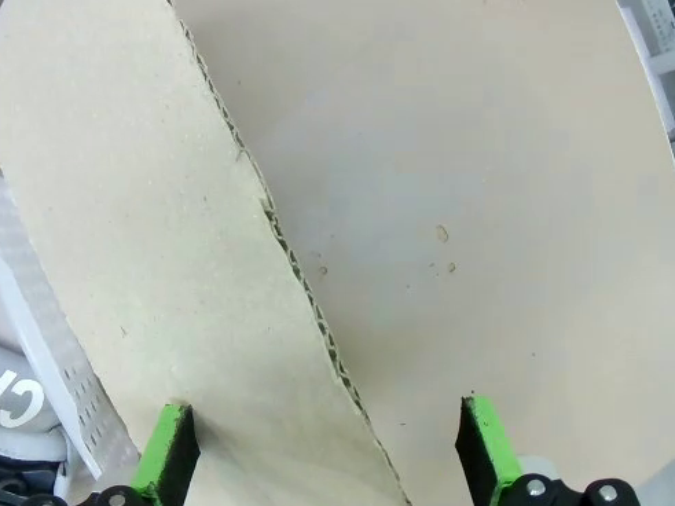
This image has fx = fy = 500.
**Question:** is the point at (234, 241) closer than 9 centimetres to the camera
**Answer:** no

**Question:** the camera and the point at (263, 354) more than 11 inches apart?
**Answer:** no

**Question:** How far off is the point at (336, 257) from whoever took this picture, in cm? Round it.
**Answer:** approx. 29 centimetres

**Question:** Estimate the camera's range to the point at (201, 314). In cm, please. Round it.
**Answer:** approx. 13 centimetres

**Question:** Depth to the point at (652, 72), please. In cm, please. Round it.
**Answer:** approx. 125 centimetres

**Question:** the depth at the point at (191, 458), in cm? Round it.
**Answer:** approx. 14 centimetres

